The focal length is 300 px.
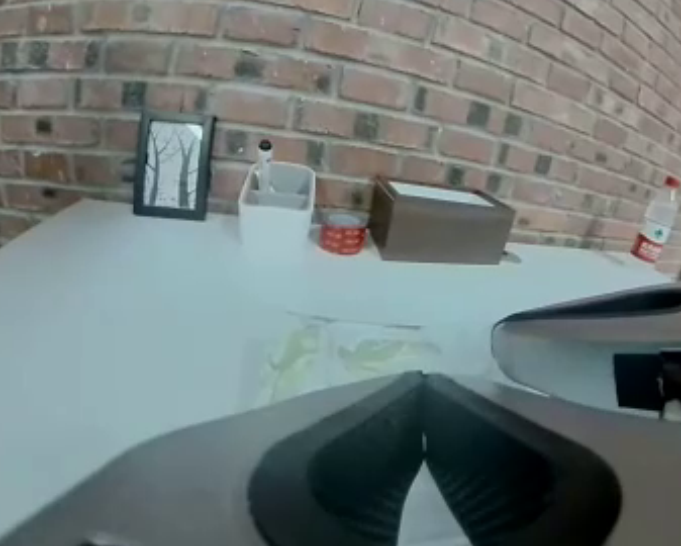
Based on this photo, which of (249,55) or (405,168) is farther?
(405,168)

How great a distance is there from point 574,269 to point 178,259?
2.077 feet

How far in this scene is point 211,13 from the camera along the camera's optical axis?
13.41 inches

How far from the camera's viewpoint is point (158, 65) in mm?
372

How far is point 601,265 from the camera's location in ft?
1.619

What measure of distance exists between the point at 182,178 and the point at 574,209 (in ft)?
2.530

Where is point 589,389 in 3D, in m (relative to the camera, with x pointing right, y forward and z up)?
(0.080, 0.079, -0.043)

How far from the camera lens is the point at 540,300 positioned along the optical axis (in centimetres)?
36.4

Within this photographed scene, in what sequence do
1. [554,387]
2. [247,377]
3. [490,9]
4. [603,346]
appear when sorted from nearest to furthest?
[603,346]
[554,387]
[247,377]
[490,9]

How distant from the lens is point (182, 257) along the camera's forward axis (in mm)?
363

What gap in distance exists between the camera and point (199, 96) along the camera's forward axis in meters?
0.401

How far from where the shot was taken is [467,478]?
3.08 inches

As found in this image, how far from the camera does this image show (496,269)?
1.425ft

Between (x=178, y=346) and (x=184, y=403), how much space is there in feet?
0.187

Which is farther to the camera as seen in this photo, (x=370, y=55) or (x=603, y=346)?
(x=370, y=55)

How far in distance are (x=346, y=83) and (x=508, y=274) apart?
0.386 metres

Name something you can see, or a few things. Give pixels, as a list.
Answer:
- pack [330, 356]

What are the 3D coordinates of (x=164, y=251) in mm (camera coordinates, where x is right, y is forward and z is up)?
(-216, 368, 21)
